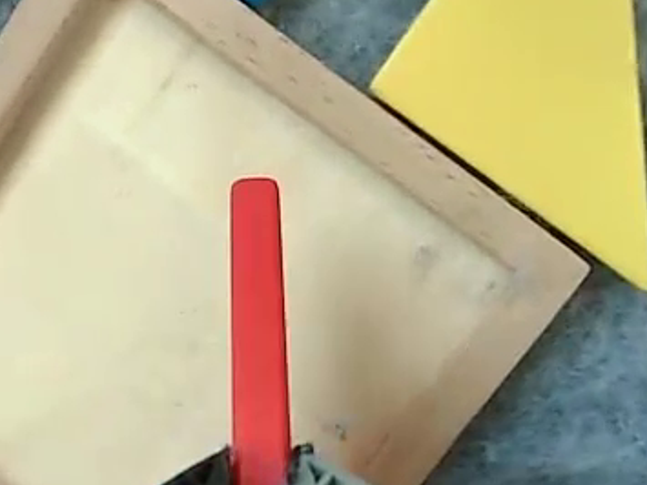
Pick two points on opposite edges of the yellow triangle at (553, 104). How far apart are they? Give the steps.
Physical size ~ 4.3 cm
Edges: (406, 116), (640, 98)
Apparent size = sqrt((640 - 406)**2 + (116 - 98)**2) = 235 px
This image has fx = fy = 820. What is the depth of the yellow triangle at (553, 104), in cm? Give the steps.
Depth = focal length * physical size / apparent size = 820 * 4.3 / 235 = 15.0 cm
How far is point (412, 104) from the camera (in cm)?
15.7
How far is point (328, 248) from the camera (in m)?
0.168
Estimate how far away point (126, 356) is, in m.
0.174
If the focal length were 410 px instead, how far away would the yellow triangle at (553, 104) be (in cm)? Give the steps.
Depth = focal length * physical size / apparent size = 410 * 4.3 / 235 = 7.5 cm
